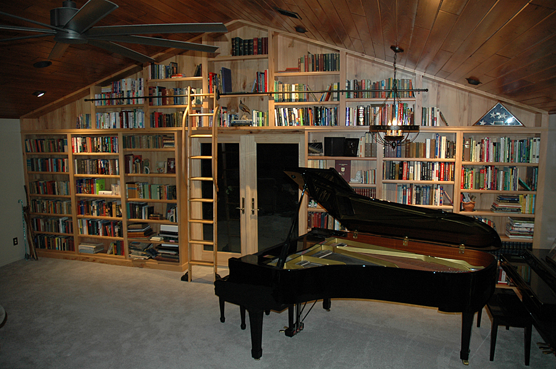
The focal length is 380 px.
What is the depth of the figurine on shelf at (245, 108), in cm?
519.1
